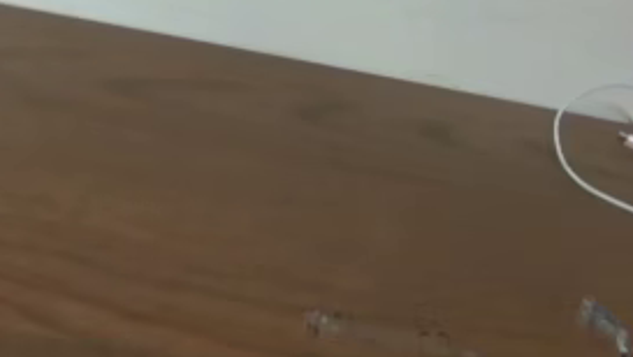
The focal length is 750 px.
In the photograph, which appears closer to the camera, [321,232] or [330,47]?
[321,232]

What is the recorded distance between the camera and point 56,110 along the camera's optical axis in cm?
47.7

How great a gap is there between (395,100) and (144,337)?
1.049ft

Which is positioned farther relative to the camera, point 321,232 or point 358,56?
point 358,56

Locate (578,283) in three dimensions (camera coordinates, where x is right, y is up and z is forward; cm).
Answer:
(14.2, -5.8, 43.6)

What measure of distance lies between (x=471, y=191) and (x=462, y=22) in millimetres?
170

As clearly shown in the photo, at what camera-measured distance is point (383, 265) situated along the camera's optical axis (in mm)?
411

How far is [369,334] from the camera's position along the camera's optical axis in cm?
36.3

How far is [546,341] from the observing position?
38.7 centimetres

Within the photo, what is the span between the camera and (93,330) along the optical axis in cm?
32.6

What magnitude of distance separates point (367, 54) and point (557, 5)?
147mm

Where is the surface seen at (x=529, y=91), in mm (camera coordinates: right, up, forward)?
(169, 71, 632)

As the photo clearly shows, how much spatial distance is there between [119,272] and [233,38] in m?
0.304

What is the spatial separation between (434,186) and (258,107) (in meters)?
0.135

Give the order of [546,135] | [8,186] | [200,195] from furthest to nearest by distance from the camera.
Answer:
[546,135]
[200,195]
[8,186]

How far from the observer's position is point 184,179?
1.444 ft

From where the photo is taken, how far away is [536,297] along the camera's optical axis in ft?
1.367

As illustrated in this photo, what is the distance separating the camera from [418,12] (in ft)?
1.969

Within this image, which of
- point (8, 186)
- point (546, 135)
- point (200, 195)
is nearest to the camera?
point (8, 186)

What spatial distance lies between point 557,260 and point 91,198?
0.267 meters

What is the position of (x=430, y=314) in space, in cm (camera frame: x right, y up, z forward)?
(5.5, -6.7, 38.6)

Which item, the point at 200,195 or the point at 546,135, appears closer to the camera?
the point at 200,195

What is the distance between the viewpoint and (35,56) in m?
0.531
